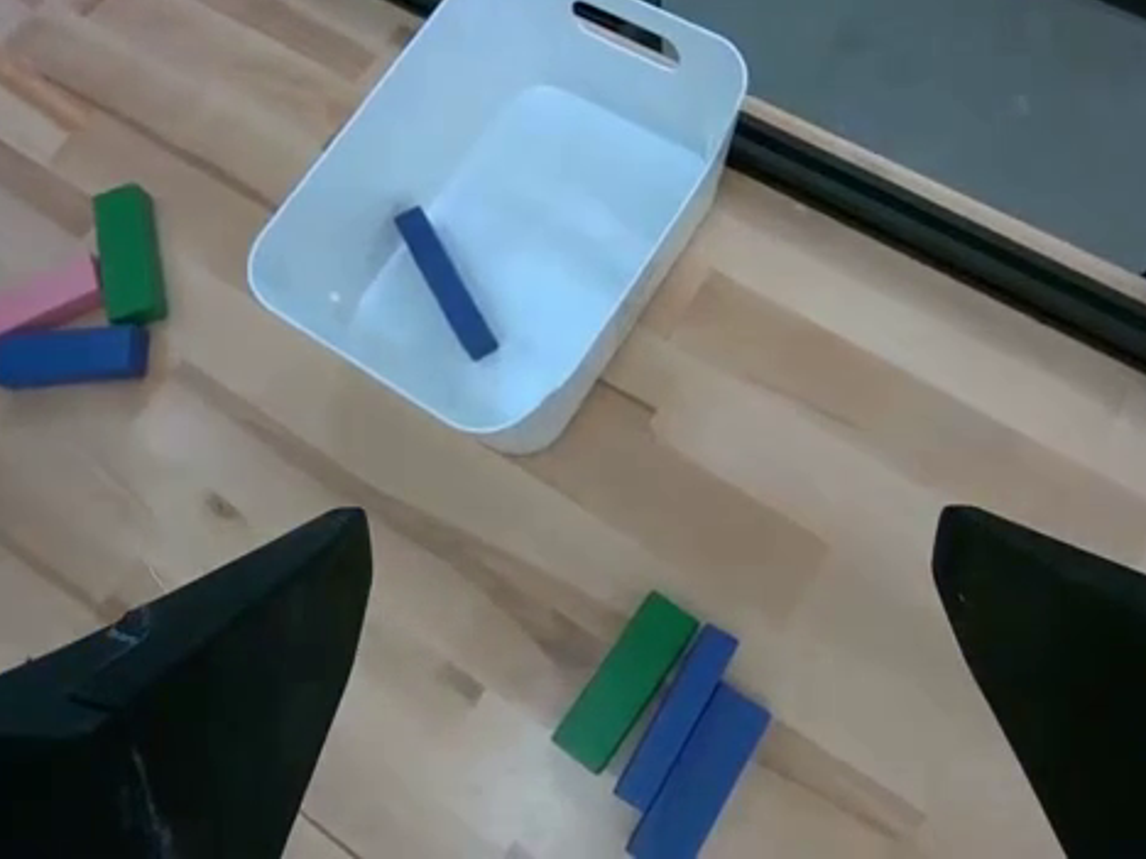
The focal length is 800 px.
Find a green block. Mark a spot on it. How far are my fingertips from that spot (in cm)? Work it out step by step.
Where the fingertips would meet: at (672, 549), depth ~ 10.9 cm
Green block: at (618, 691), depth ~ 32.6 cm
Forward = object depth - fingertip depth = 32.6 - 10.9 = 21.7 cm
Right of the fingertips ~ -0.1 cm
Down from the fingertips ~ 9.5 cm
Straight-line distance = sqrt(forward**2 + right**2 + down**2) = sqrt(21.7**2 + (-0.1)**2 + 9.5**2) = 23.7 cm
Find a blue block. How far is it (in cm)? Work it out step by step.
Position in the image: (706, 661)
Edge pixels: (629, 801), (722, 631)
Apparent size = sqrt((722 - 629)**2 + (801 - 631)**2) = 194 px
Real size ~ 7.5 cm
Depth = focal length * real size / apparent size = 800 * 7.5 / 194 = 30.9 cm
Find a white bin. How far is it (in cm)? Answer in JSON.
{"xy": [527, 128], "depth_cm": 41.3}
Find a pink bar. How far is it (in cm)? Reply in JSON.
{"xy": [47, 299], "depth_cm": 40.1}
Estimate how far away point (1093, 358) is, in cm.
35.7
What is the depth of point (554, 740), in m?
0.326
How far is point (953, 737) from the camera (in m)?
0.322
